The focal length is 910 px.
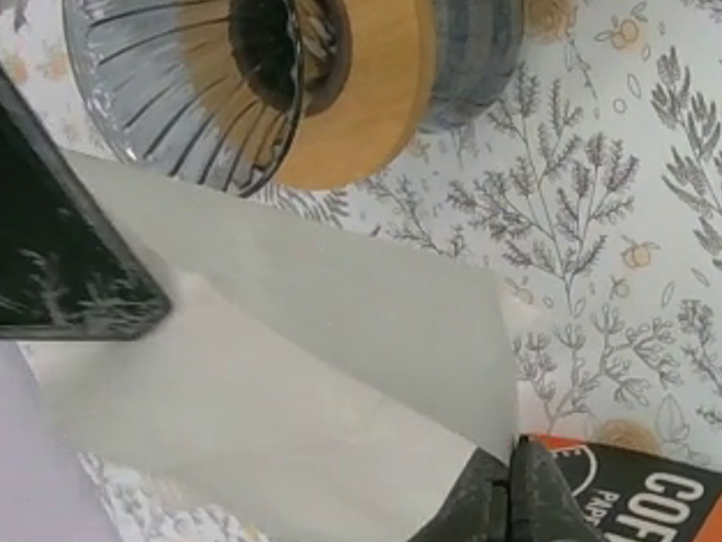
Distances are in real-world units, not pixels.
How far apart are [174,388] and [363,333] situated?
0.05m

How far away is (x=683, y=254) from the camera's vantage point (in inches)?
15.64

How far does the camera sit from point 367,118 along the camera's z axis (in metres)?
0.35

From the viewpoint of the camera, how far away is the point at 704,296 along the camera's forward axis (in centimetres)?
39.6

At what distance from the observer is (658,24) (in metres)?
0.38

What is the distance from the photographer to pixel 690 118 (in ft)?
1.24

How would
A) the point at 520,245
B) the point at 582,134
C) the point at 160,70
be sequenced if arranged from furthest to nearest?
the point at 520,245, the point at 582,134, the point at 160,70

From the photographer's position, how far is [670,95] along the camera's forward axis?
382 millimetres

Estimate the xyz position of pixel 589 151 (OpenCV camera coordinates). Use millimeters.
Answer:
(105, -56, 412)

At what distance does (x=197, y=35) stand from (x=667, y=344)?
9.67 inches

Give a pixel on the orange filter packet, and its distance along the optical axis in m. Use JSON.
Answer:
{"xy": [660, 531], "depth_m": 0.369}

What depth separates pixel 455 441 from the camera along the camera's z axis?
0.522ft

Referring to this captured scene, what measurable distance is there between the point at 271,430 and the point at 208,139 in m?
0.23

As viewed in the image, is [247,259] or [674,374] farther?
[674,374]

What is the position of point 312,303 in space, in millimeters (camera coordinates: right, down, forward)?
(-9, 7, 183)

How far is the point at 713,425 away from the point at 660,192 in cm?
11.6

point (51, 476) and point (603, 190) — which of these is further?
point (51, 476)

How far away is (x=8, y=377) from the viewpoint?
75.7cm
